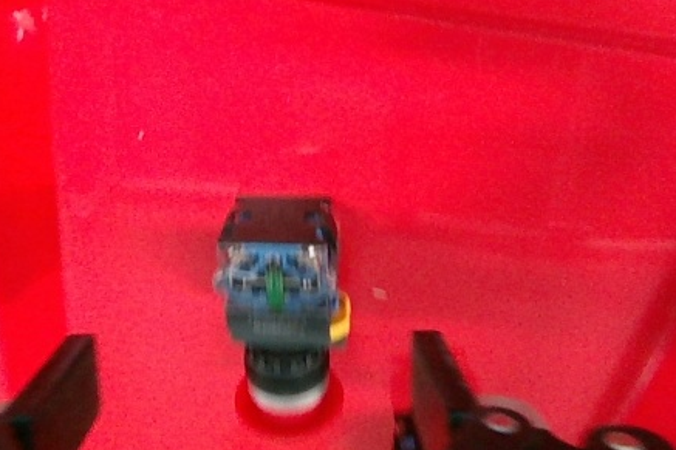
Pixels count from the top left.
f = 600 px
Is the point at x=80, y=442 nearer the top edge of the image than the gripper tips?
No.
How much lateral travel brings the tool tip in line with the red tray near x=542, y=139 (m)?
The left/right displacement of the red tray near x=542, y=139 relative to the tool tip is 0.08 m right.
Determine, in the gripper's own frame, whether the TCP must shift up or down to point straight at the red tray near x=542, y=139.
To aim directly at the red tray near x=542, y=139, the end effector must shift, in its own frame, up.
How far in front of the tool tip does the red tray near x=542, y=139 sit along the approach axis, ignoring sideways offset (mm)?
Counting only the direction the gripper points, the red tray near x=542, y=139 is ahead of the jaw tips by 19 mm.
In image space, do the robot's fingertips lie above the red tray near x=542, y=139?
No.
